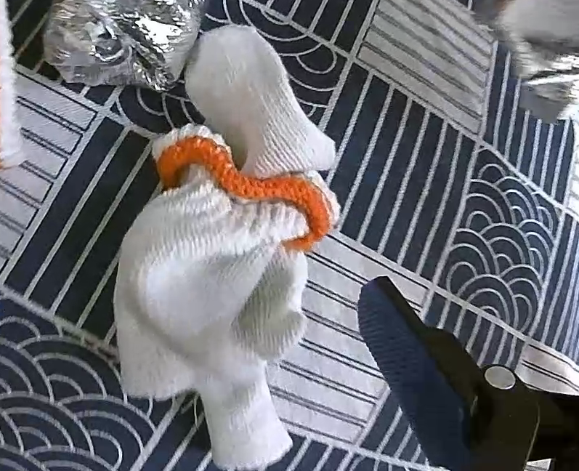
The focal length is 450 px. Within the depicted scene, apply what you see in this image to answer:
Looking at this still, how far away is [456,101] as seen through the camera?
0.665 feet

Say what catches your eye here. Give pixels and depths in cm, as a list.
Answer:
- orange cuff (262, 188): 12.6 cm

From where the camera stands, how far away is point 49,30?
11.7cm

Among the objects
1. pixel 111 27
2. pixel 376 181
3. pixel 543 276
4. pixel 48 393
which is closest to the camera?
pixel 111 27

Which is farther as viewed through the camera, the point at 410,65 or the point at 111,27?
the point at 410,65

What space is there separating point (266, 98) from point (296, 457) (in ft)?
0.439

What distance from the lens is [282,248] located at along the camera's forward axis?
5.50 inches

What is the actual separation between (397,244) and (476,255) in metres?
0.046

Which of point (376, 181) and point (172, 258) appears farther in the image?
point (376, 181)

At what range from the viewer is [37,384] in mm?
134

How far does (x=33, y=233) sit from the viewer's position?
0.137m

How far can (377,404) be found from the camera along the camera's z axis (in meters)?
0.176

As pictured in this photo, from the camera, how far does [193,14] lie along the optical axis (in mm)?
129

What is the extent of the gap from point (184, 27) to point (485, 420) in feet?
0.435

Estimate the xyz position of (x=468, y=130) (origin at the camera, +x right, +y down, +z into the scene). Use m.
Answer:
(0.090, -0.046, 0.203)

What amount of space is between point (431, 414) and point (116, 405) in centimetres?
10.8

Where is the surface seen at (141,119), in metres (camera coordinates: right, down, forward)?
(-0.054, -0.042, 0.153)

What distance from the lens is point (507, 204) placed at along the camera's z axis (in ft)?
0.680
